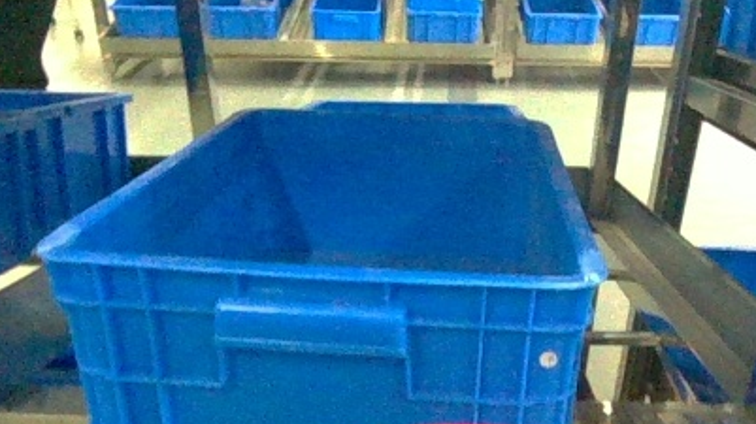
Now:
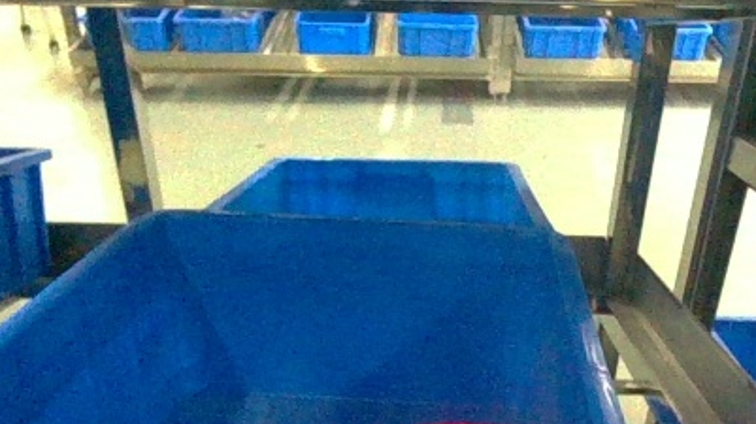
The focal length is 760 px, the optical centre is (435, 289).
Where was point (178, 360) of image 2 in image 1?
[260, 223]
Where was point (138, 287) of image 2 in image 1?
[239, 157]
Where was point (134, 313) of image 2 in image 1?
[236, 176]
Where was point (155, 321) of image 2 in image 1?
[248, 187]
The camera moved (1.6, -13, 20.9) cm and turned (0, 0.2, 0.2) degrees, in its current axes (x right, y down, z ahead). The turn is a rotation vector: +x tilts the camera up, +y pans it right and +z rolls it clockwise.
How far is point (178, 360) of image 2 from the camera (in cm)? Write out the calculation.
In image 1: (260, 223)
Lens distortion: small
Without the rotation = (260, 223) rotated by (0, -0.2, -0.2) degrees = (257, 224)
Shift in y = 224 − 360 = -136 px
Pixels from centre = 224 − 289 = -65 px
Depth = (focal length × move down − pixels from centre × move ahead) / shift = (760 × (-13) − (-65) × 20.9) / (-136) = (-9880 − (-1358.5)) / (-136) = -8521.5 / (-136) = 62.7 cm
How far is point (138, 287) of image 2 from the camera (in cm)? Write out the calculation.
In image 1: (239, 157)
Lens distortion: small
Without the rotation = (239, 157) rotated by (0, -0.2, -0.2) degrees = (236, 158)
Shift in y = 158 − 287 = -129 px
Pixels from centre = 158 − 289 = -131 px
Depth = (focal length × move down − pixels from centre × move ahead) / shift = (760 × (-13) − (-131) × 20.9) / (-129) = (-9880 − (-2737.9)) / (-129) = -7142.1 / (-129) = 55.4 cm
